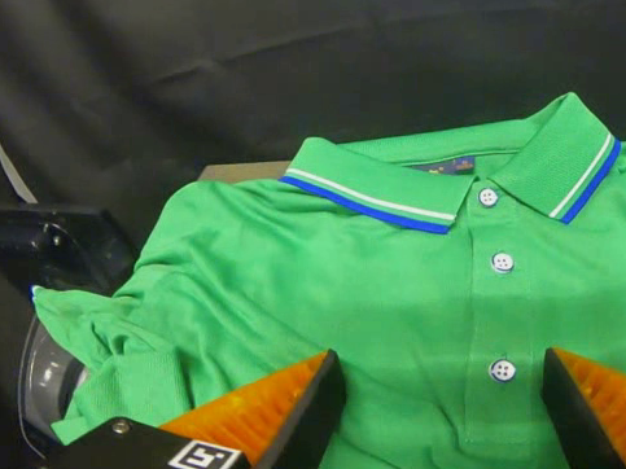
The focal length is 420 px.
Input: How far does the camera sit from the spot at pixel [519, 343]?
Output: The camera is 0.146 m from the spot at pixel [519, 343].
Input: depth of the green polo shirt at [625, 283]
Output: That's 0.144 m.
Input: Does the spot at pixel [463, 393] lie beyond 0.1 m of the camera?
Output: Yes
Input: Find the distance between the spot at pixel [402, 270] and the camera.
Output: Roughly 0.192 m.
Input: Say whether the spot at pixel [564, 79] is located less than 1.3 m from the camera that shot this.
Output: Yes
